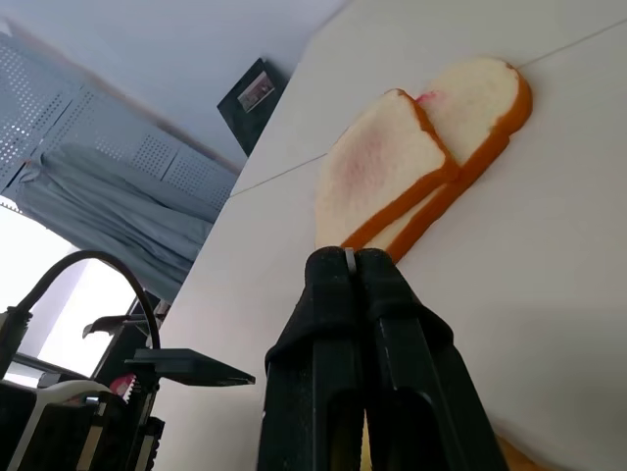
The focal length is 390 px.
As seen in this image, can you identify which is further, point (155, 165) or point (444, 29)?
point (155, 165)

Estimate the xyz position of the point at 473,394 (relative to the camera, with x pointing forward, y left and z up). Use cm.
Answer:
(6.0, -2.6, -2.5)

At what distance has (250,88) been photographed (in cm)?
106.1

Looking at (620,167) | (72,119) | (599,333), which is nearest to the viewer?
(599,333)

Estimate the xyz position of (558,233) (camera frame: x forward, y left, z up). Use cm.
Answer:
(16.6, -10.9, 0.1)

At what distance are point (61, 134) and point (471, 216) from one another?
1.550 meters

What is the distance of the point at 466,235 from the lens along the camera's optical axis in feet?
0.685

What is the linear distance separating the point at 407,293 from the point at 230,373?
0.168m

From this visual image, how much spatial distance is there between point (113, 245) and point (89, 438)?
4.331ft

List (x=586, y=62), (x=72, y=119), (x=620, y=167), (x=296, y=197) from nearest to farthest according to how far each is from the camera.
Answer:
(x=620, y=167)
(x=586, y=62)
(x=296, y=197)
(x=72, y=119)

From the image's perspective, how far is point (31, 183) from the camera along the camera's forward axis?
128.2 cm

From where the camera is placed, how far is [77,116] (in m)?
1.402

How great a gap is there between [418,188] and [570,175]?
0.257 ft

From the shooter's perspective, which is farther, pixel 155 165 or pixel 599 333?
pixel 155 165

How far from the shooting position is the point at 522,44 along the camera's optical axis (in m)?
0.249

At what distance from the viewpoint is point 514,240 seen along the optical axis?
0.182 metres

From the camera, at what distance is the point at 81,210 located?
134.9 centimetres

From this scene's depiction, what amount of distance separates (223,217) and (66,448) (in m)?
0.494

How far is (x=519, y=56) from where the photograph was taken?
24.6 centimetres

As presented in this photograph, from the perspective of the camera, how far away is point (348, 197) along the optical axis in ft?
0.960

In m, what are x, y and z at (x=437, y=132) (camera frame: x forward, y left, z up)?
(0.260, -0.088, 0.069)

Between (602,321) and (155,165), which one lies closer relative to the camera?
(602,321)

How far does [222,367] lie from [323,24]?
0.785 meters
